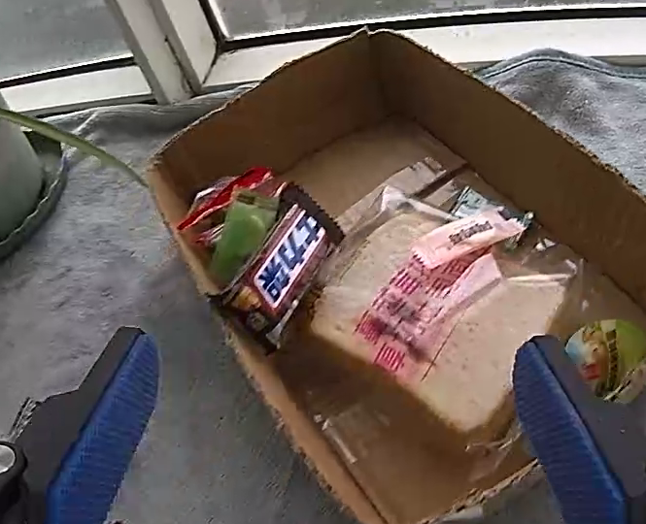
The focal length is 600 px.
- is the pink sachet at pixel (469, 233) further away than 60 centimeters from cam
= no
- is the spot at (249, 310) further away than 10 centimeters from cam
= yes
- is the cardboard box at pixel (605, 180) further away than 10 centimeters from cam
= yes
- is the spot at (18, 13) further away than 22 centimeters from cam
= yes
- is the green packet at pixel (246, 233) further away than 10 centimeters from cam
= yes
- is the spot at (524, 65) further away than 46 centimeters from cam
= no
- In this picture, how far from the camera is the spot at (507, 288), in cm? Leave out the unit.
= 23.9
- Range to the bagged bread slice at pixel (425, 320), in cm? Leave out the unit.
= 24.3
